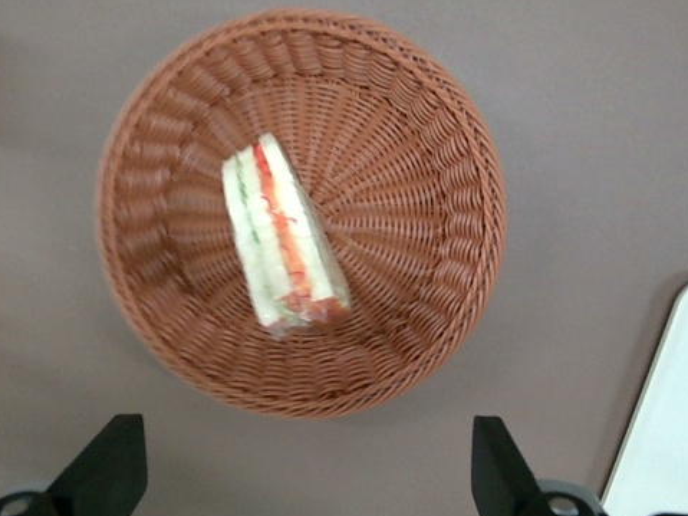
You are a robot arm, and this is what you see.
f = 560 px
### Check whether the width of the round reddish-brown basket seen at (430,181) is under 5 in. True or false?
False

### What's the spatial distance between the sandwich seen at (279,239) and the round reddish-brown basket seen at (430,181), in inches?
About 5.7 in.

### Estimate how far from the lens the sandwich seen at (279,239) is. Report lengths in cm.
35.1 cm or so.

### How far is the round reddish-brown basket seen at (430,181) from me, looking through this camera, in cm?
Its depth is about 43.7 cm.

